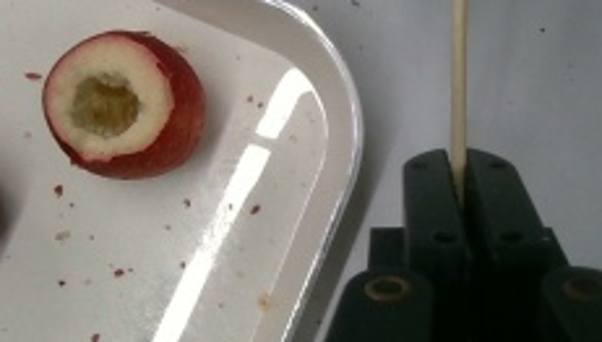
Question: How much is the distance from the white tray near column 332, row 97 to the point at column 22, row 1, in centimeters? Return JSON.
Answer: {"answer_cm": 7.7}

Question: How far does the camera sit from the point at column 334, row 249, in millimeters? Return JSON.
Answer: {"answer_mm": 135}

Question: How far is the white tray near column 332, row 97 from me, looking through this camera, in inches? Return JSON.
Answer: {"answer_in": 5.0}

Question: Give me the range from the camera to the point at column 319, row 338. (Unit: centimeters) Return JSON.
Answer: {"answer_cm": 13.6}

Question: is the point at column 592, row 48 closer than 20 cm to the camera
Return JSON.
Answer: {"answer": true}

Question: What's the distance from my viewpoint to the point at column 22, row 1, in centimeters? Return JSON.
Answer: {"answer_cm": 14.3}

